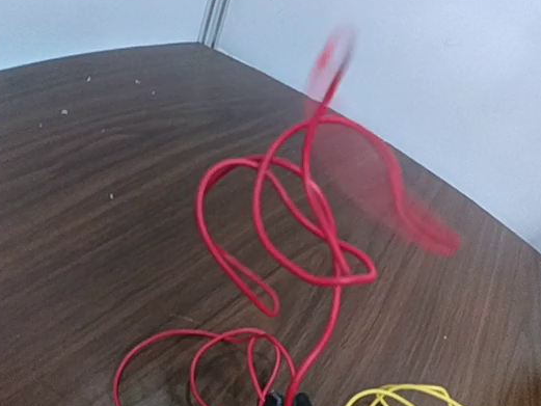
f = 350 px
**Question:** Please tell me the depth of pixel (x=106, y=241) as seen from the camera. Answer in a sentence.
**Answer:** It's about 0.193 metres away.

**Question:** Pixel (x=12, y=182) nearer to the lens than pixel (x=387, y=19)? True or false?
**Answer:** True.

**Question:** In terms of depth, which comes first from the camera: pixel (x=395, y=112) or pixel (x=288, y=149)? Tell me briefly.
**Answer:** Closer: pixel (x=288, y=149)

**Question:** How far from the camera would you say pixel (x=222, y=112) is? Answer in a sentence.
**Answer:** The depth is 0.371 metres.

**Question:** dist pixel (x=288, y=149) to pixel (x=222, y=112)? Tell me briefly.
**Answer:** Somewhere around 0.086 metres.

